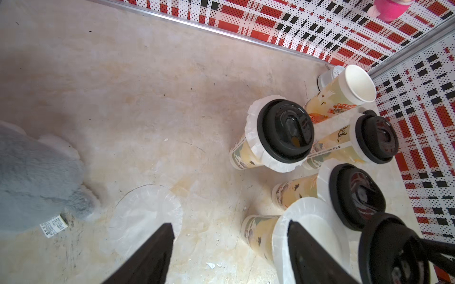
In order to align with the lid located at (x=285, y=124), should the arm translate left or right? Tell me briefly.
Going by the photo, right.
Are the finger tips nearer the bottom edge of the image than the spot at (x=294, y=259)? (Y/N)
N.
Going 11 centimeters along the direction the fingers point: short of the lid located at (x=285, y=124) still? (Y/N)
Y
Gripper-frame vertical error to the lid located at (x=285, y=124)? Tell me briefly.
About 0.9 centimeters up.
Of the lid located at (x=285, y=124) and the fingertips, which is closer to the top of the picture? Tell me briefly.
The lid located at (x=285, y=124) is closer to the top edge than the fingertips.
